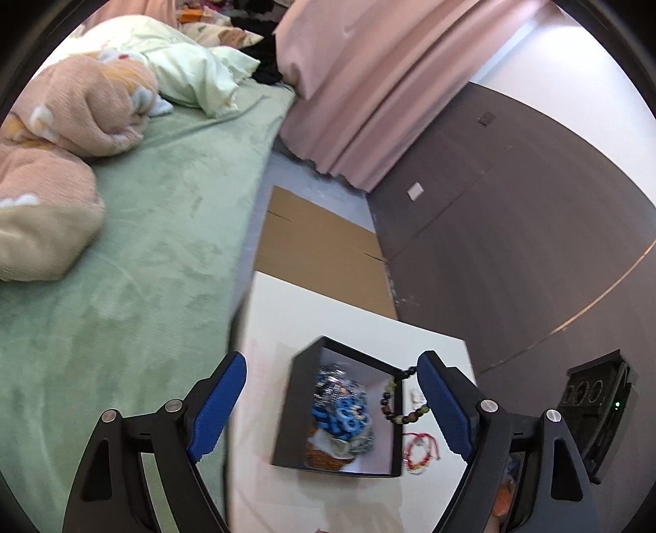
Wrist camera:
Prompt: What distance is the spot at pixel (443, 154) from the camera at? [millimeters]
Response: 1140 mm

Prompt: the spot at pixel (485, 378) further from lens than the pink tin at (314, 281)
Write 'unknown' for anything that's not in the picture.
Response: unknown

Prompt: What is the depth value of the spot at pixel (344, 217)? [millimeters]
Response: 1404 mm

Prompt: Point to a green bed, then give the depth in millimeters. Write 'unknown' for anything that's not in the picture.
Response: (144, 254), 209 mm

